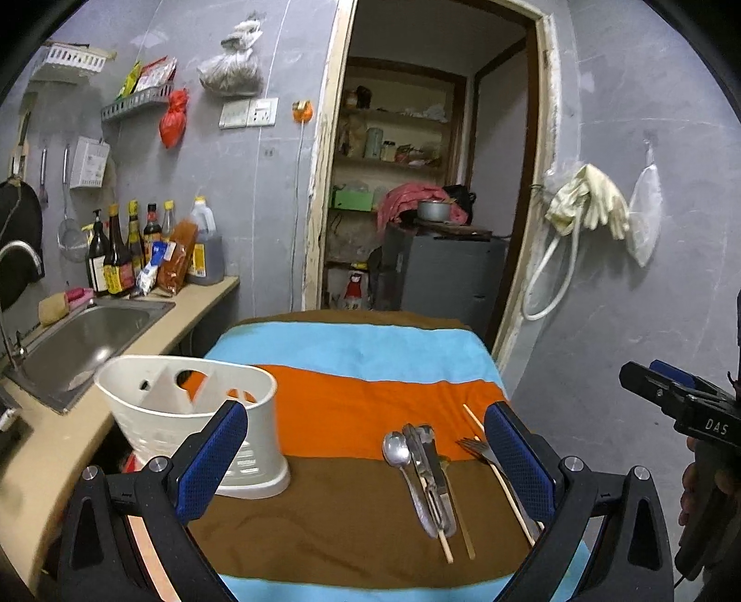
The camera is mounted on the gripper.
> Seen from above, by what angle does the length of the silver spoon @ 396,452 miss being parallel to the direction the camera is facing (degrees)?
25°
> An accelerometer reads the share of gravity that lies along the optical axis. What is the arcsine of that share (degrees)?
22°
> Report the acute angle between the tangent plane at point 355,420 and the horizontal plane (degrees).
0°
